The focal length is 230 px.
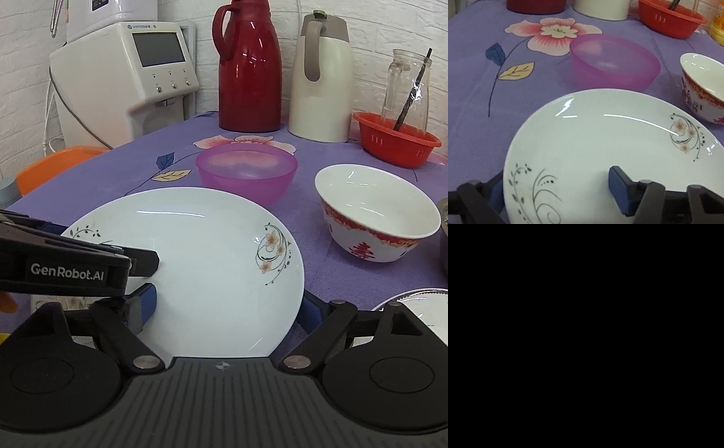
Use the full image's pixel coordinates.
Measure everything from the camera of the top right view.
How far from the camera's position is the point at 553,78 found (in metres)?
0.26

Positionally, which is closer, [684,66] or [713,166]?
[713,166]

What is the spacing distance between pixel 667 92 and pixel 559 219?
0.22 m

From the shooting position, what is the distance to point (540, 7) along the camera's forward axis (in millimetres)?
437

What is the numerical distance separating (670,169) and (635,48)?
16.0 centimetres

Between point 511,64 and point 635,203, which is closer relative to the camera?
point 635,203

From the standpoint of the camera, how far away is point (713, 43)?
20.84 inches

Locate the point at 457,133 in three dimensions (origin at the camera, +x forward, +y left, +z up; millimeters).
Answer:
(174, 109, -18)

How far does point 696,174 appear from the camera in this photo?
16.8 cm

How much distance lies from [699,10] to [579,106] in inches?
24.69

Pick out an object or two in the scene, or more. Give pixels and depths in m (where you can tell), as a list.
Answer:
- pink plastic bowl [614, 64]: 0.285 m
- red-and-white porcelain bowl [715, 93]

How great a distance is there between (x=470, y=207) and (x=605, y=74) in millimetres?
166

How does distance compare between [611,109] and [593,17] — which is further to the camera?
[593,17]

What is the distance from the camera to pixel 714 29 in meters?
0.55

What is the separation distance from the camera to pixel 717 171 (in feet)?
0.53

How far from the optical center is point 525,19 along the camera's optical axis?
1.288 ft

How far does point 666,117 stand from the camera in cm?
18.7

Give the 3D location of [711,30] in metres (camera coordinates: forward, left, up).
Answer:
(0.567, -0.365, 0.237)
